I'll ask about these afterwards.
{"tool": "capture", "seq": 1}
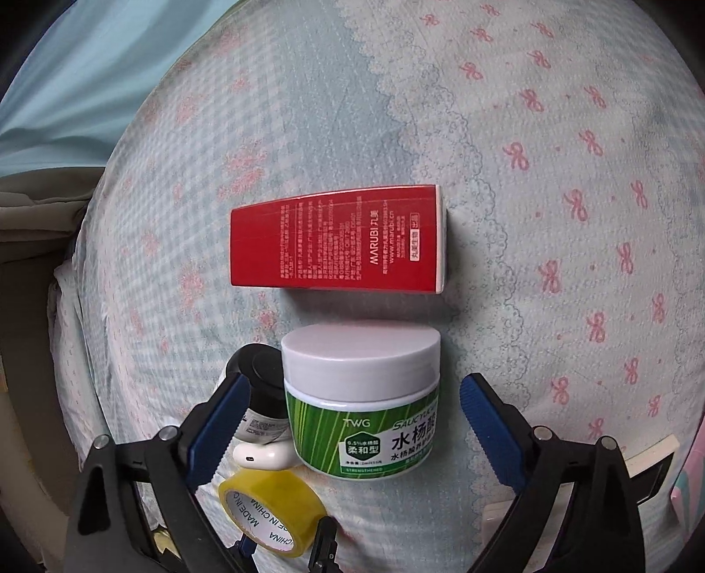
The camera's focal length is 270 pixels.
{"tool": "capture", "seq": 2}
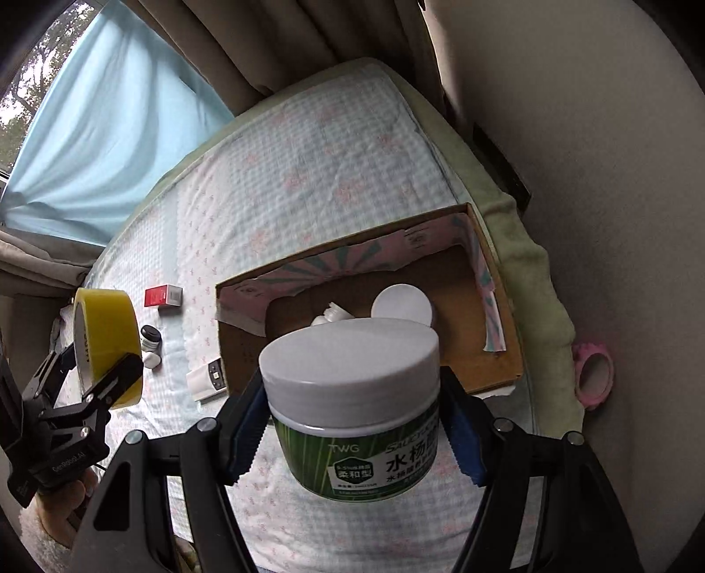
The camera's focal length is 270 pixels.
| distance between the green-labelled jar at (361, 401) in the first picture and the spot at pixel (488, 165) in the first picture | 12.1 centimeters |
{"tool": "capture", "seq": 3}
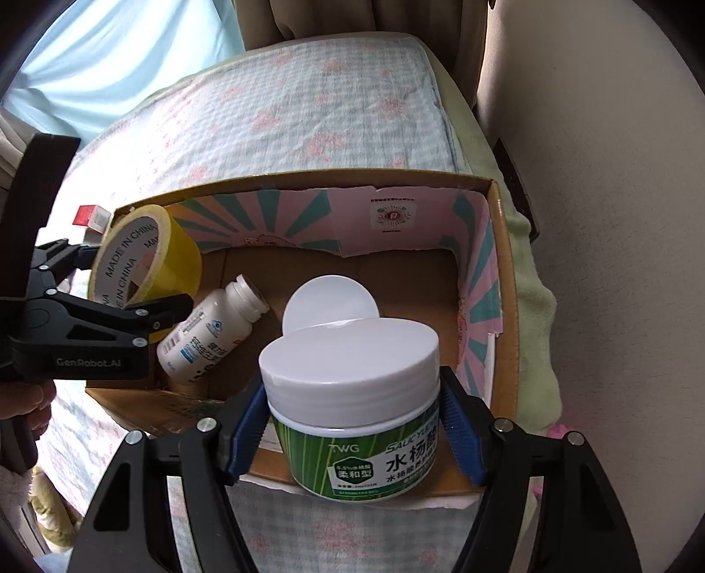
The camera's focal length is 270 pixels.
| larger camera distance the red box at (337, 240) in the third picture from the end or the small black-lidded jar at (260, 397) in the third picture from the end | the small black-lidded jar |
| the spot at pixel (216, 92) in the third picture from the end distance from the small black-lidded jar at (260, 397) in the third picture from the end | 27.4 centimeters |
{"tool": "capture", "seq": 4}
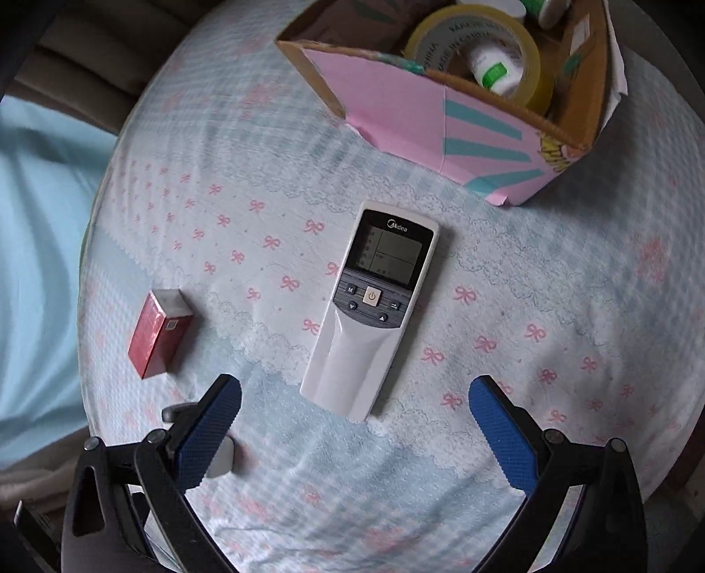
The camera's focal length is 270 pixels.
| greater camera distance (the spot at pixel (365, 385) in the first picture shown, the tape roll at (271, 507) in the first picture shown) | the tape roll at (271, 507) in the first picture shown |
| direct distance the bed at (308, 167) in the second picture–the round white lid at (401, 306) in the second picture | 29.9 centimeters |
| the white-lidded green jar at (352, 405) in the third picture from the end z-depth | 7.2 centimeters |
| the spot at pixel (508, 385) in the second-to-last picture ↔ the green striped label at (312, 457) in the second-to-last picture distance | 9.3 centimeters |
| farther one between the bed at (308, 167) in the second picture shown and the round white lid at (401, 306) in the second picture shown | the bed |
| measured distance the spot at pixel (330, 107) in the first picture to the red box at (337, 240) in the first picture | 10.4 centimeters |
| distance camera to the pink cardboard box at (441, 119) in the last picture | 11.1 centimeters |
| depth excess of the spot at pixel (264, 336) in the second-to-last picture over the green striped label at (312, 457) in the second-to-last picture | 14.7 centimeters |
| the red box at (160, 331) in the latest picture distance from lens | 21.9 centimeters |
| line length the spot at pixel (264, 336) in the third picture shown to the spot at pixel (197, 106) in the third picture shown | 45.8 centimeters |
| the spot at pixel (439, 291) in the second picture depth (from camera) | 31.7 centimeters |
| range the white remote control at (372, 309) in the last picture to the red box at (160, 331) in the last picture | 21.1 centimeters |
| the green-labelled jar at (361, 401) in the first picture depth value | 8.6 centimeters |
